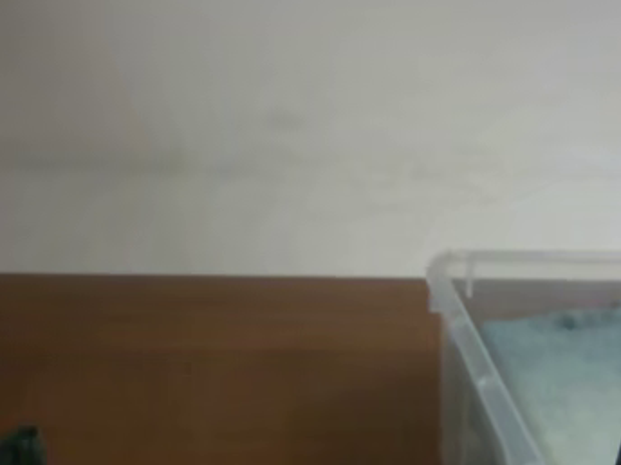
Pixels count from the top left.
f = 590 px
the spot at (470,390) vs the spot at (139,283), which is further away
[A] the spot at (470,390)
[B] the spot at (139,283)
B
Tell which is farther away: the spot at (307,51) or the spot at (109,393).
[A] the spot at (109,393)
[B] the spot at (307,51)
B
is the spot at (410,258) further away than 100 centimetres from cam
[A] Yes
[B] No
B
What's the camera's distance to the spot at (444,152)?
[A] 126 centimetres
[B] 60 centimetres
B
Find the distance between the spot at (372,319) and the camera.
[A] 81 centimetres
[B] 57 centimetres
B
